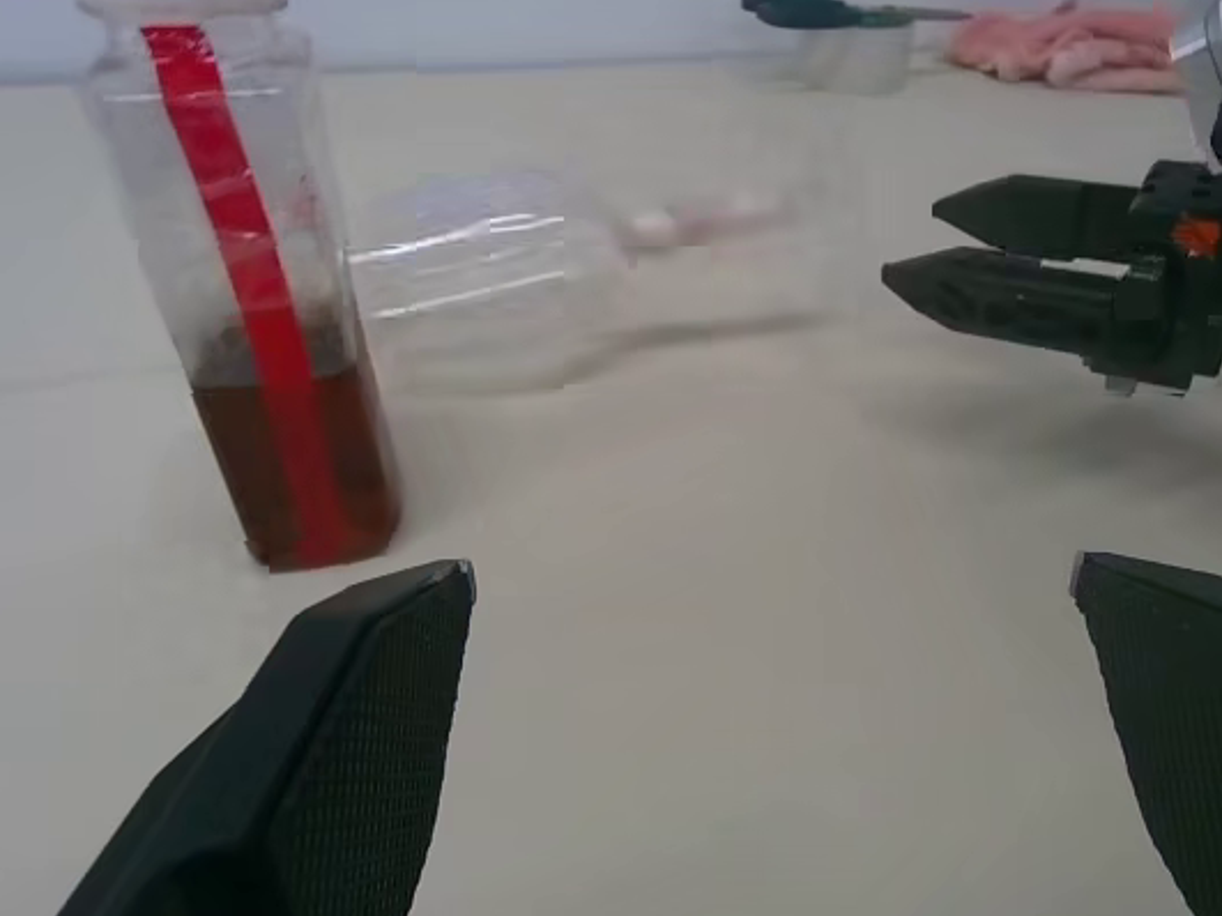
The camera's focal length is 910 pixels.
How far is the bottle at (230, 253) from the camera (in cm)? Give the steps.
Actual size: about 4.2 cm
Edges: (147, 271), (338, 231)
Apparent size = sqrt((338 - 147)^2 + (271 - 231)^2) = 195 px
Depth = focal length * actual size / apparent size = 910 * 4.2 / 195 = 19.6 cm
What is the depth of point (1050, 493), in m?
0.294
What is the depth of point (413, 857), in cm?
8.0
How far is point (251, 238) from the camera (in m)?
0.200
